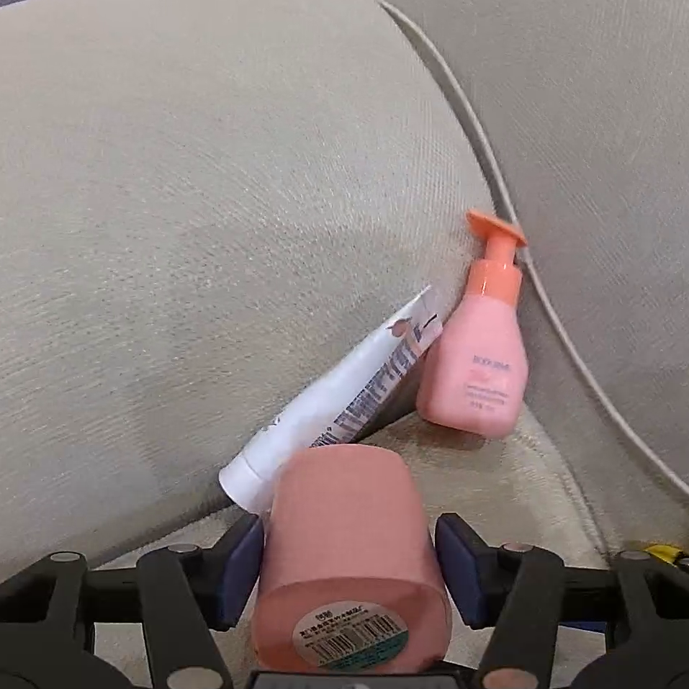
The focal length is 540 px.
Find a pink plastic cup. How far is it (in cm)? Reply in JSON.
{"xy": [349, 558], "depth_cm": 11.9}
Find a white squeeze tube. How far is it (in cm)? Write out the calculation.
Position in the image: (345, 392)
Endpoints: (318, 378), (362, 429)
Span in the image = sqrt((362 - 318)^2 + (429 - 378)^2) = 67 px
True span ≈ 2.8 cm
Distance = focal length * true span / span in the image = 540 * 2.8 / 67 = 22.6 cm
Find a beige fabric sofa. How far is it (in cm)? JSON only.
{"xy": [101, 241], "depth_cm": 18.4}
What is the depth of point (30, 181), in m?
0.173
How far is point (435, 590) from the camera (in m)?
0.117
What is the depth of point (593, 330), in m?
0.236
